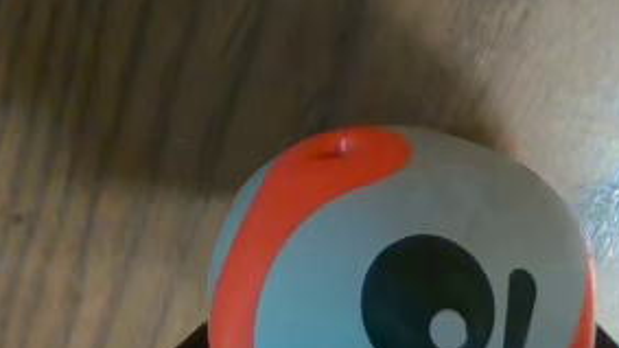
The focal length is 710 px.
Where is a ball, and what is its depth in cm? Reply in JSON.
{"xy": [401, 270], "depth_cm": 7.1}
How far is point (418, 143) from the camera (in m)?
0.082
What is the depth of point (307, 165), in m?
0.081
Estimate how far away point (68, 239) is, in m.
0.125
